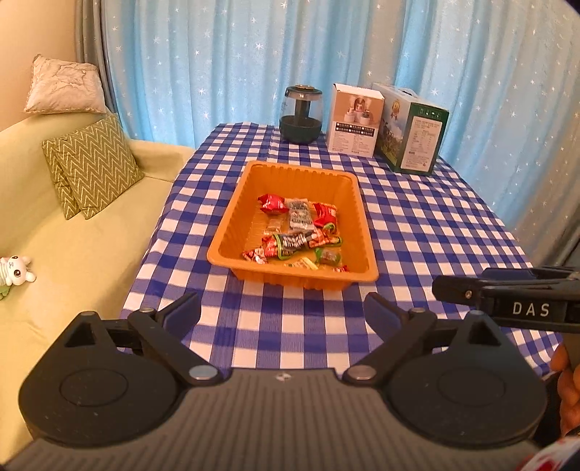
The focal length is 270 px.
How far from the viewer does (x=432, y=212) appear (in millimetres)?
550

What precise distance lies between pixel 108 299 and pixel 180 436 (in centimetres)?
87.4

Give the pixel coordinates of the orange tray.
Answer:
(304, 280)

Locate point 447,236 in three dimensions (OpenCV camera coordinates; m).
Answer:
(0.342, 0.016, 0.489)

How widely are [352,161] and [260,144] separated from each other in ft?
0.853

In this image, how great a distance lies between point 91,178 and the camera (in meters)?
0.923

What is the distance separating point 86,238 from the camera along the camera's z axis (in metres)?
0.845

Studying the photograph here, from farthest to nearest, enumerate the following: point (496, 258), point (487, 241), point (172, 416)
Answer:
point (487, 241) > point (496, 258) > point (172, 416)

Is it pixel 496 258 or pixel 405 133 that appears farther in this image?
pixel 405 133

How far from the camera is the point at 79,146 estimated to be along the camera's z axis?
2.831 feet

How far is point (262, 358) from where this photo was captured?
291mm

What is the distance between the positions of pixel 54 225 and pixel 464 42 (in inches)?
68.31

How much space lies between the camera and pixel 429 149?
627mm

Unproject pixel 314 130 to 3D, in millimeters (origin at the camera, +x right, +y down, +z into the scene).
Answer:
(92, -284, 741)

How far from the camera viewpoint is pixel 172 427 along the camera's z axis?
0.131 feet

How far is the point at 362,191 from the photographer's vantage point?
57.9 cm

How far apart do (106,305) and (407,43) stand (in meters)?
1.353

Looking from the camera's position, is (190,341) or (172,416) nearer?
(172,416)
